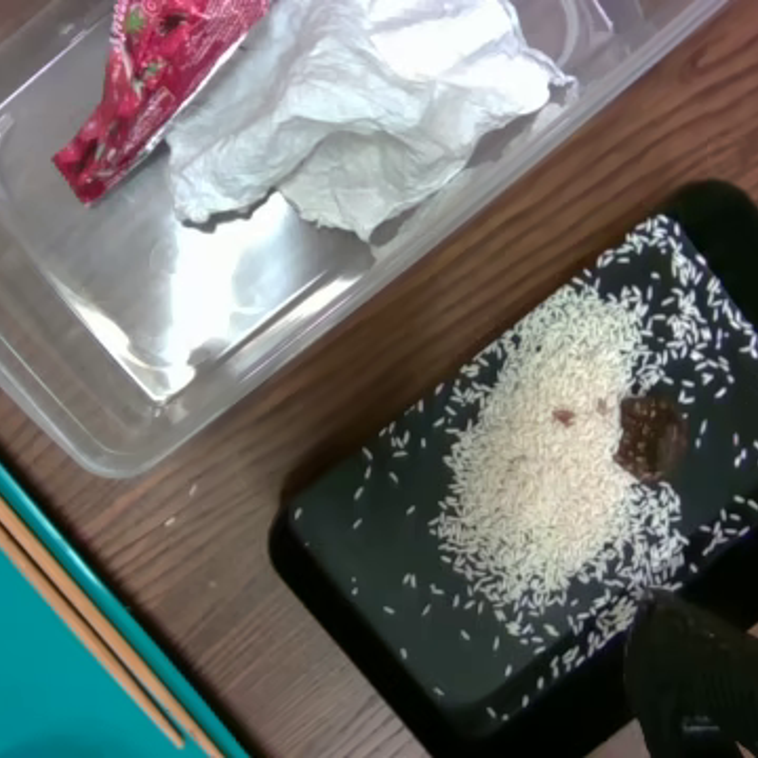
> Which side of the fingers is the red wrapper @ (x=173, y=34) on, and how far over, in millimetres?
54mm to the left, approximately.
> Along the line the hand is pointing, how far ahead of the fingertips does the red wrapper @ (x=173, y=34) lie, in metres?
About 0.248m along the axis.
